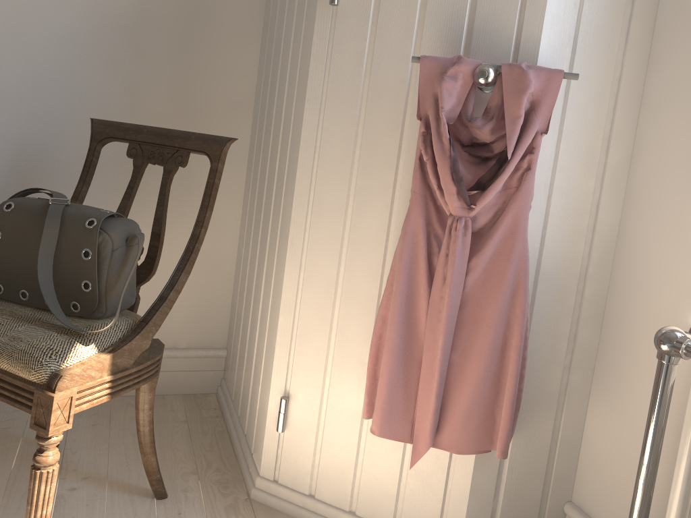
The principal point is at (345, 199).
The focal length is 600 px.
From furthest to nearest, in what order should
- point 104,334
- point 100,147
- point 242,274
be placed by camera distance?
point 242,274 > point 100,147 > point 104,334

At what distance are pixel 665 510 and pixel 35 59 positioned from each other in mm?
1925

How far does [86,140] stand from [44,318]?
77 cm

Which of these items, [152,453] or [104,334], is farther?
[152,453]

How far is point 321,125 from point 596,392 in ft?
2.87

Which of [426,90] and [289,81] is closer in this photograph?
[426,90]

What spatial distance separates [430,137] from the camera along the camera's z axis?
1.22 m

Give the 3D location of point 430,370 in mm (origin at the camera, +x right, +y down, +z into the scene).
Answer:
(178, 358, 1240)

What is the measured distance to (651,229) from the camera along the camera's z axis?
124cm

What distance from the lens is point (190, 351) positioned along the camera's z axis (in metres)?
2.00

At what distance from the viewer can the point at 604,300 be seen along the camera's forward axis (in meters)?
1.34

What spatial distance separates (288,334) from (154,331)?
12.9 inches

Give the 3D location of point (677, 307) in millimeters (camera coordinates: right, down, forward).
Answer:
(653, 214, 1170)

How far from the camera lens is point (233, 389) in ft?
6.22

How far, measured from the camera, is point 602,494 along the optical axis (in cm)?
130

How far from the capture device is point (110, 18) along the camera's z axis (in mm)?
1794

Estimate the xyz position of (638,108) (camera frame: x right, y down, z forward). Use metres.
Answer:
(0.64, -0.20, 1.29)

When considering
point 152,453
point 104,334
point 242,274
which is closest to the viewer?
point 104,334

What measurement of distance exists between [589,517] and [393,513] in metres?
0.44

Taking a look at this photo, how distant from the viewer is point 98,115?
182 centimetres

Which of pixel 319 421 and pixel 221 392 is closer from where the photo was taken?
pixel 319 421

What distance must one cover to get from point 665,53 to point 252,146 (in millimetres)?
1200

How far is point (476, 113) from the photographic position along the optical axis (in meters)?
1.24
